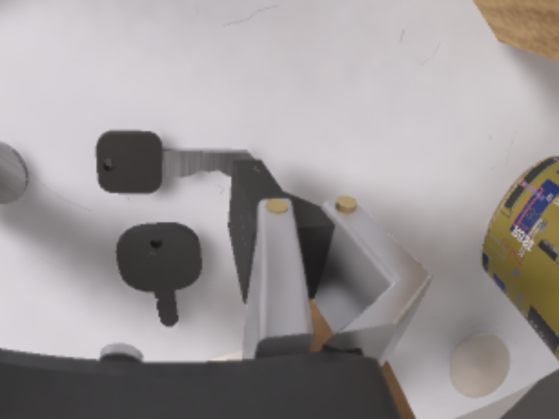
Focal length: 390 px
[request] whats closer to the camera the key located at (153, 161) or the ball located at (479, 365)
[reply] the key
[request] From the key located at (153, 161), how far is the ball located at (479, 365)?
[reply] around 20.9 cm
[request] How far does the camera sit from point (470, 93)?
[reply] around 12.2 cm
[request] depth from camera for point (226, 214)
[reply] around 11.9 cm
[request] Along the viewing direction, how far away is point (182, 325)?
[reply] around 14.3 cm
